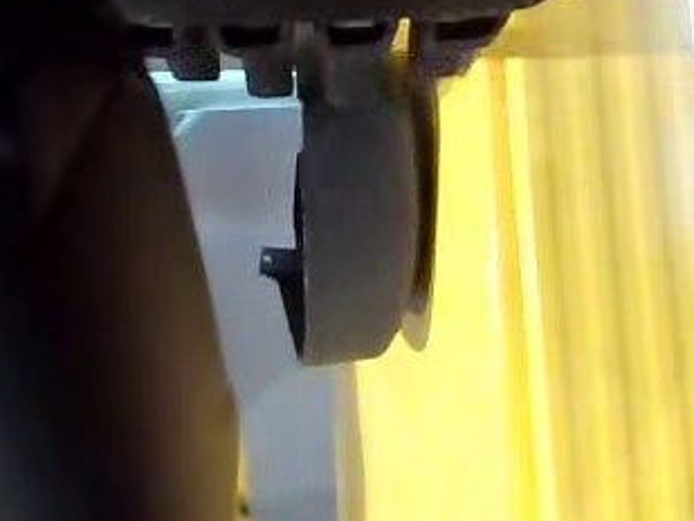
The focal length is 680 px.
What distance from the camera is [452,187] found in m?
0.17

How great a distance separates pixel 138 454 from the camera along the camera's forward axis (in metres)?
0.07

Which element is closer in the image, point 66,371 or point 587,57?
point 66,371

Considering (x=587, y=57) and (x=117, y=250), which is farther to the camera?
(x=587, y=57)

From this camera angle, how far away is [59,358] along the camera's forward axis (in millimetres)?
58

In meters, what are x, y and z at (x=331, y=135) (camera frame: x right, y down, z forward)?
(-0.004, -0.029, 0.161)

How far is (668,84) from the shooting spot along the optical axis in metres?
0.14

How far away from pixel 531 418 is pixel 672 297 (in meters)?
0.04

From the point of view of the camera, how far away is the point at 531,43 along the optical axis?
0.14 meters

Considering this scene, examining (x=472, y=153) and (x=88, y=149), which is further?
(x=472, y=153)

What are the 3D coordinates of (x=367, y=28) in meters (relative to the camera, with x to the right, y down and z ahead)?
(0.003, -0.037, 0.106)

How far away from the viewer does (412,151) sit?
16.8 centimetres

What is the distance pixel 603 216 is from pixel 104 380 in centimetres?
10.9

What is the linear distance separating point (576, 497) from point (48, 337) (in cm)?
12.1

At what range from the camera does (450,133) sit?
0.16 m

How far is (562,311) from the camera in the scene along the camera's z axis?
0.15 meters

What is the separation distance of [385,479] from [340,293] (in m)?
0.11

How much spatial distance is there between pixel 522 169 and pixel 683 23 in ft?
0.13

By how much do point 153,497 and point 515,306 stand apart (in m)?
0.09

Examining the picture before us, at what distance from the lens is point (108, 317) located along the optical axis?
0.207 feet

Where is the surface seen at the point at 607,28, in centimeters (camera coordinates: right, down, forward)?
(5.1, -4.6, 14.0)
